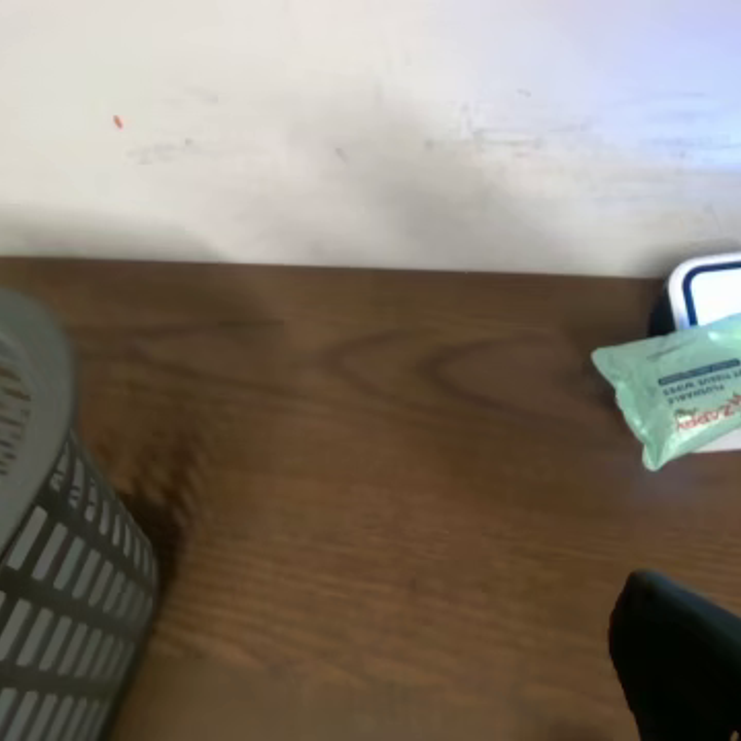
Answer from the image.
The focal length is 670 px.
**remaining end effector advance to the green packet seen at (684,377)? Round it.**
The approach-axis offset between the TCP and the green packet seen at (684,377) is 0.29 m.

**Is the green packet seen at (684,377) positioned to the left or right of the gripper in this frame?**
Relative to the gripper, the green packet seen at (684,377) is on the right.

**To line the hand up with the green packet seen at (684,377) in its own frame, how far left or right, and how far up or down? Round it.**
The sideways and vertical offset from the gripper's axis to the green packet seen at (684,377) is 0.24 m right and 0.11 m down.

